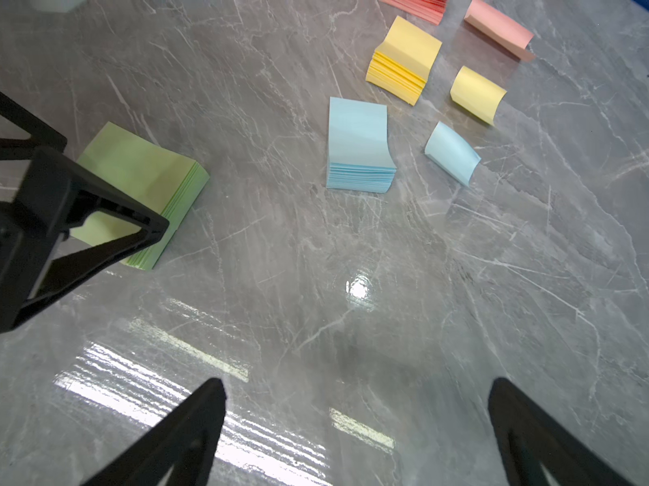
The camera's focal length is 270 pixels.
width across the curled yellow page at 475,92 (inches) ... 2
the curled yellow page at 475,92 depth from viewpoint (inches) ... 11
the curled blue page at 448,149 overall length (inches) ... 2
